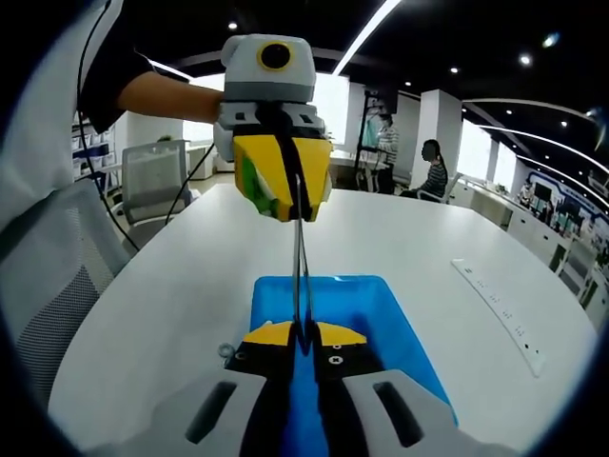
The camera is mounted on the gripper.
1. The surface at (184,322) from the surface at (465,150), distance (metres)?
5.54 metres
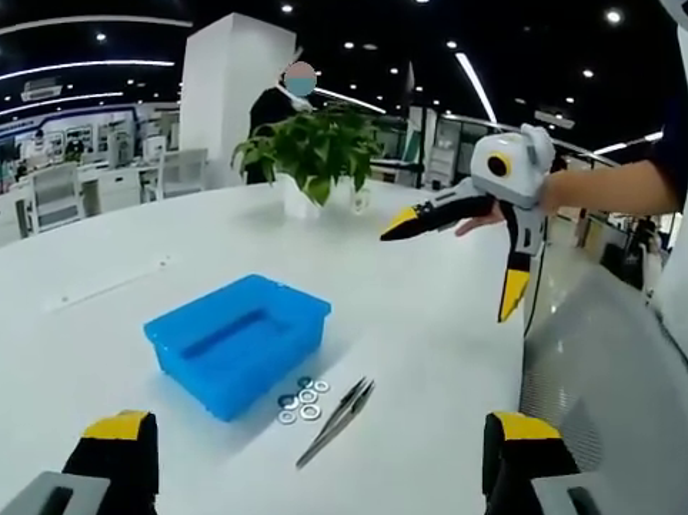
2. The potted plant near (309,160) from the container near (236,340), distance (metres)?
0.54 metres
